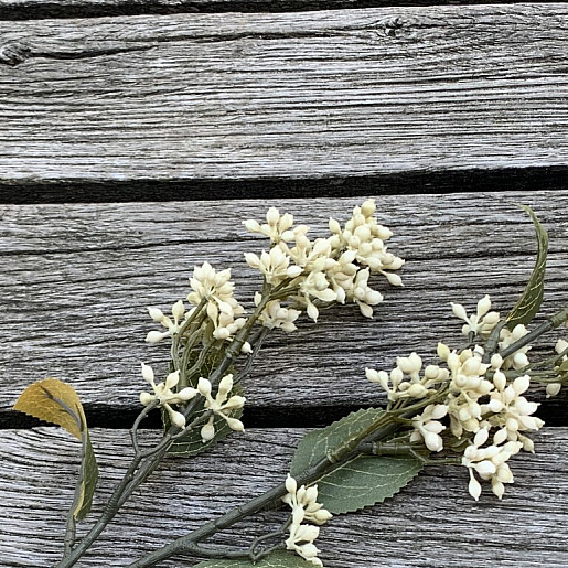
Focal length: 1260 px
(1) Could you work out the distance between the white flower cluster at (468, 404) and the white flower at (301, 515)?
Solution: ~7cm
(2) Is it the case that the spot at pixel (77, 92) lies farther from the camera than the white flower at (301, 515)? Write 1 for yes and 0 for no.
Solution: 1
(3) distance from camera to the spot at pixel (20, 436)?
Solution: Its depth is about 52cm.
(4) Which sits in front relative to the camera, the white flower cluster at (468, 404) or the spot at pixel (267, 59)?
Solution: The white flower cluster at (468, 404).
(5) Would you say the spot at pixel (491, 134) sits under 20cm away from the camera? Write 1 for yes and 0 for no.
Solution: 0
